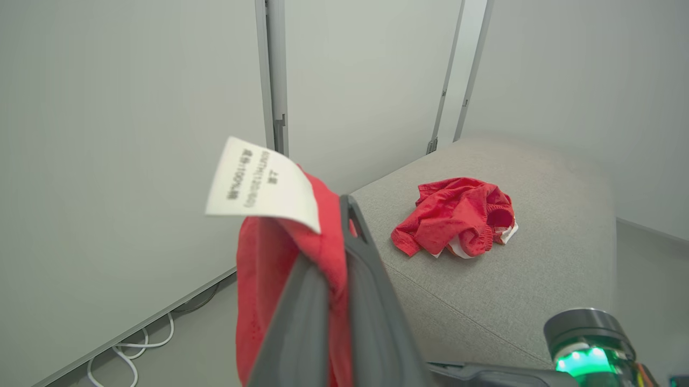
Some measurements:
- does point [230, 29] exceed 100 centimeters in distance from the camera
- no
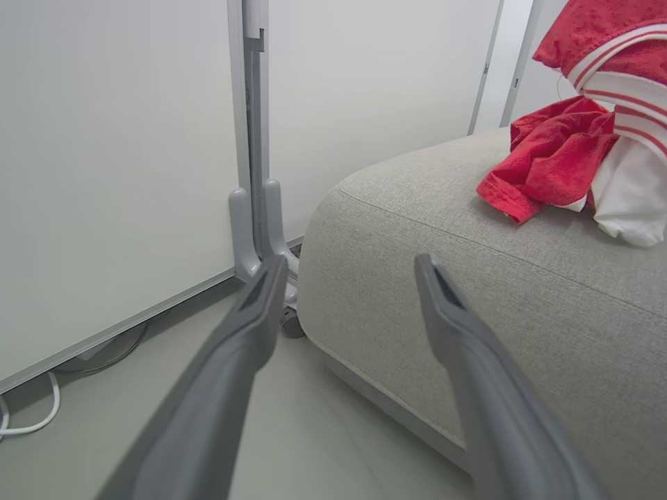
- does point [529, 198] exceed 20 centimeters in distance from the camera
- yes
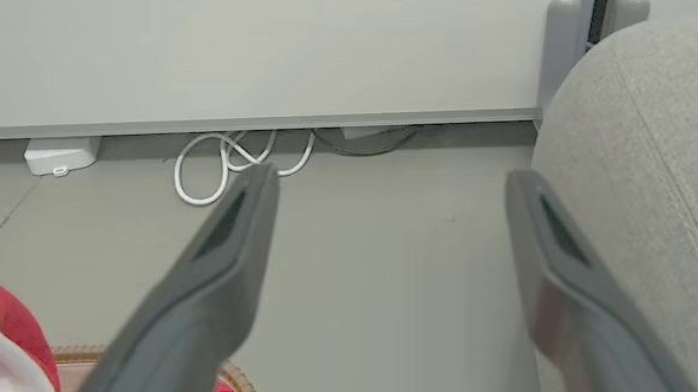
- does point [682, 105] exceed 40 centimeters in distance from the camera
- no
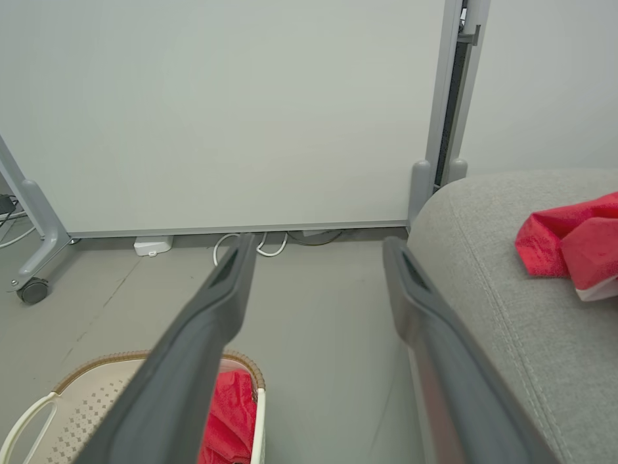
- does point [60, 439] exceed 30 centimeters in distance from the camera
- yes
